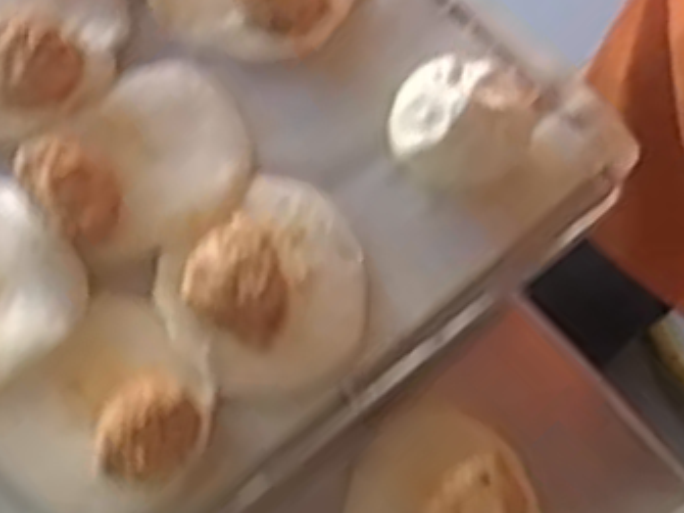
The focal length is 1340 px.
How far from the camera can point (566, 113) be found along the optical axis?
23.52 inches

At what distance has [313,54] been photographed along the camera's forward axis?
23.27 inches

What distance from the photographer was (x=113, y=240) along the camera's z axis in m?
0.56

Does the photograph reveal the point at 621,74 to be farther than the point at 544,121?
Yes

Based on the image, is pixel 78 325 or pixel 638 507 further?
pixel 638 507

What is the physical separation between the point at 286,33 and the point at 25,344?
0.18 meters

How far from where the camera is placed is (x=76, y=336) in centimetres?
55.2

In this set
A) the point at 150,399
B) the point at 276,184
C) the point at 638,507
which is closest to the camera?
the point at 150,399

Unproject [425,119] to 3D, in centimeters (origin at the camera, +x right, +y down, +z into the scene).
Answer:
(3.4, -5.6, 55.3)

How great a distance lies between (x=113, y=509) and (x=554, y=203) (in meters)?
0.23

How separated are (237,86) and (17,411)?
0.17 m

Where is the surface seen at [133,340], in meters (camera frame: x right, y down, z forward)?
(-0.087, 0.035, 0.556)

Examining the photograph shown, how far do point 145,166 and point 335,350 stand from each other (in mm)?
112

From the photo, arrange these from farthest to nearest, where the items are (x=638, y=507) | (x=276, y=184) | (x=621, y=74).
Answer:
(x=621, y=74)
(x=638, y=507)
(x=276, y=184)

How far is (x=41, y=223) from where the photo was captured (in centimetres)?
54.6

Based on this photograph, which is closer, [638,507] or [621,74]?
[638,507]

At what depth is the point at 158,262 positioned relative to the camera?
560 mm

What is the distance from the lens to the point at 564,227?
0.59 meters

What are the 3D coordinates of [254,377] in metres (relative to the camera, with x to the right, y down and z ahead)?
(-0.036, 0.050, 0.555)

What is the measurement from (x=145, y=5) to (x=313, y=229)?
0.429ft

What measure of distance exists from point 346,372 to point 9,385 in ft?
0.46

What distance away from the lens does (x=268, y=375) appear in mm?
556

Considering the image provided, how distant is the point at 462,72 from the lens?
56.1 centimetres
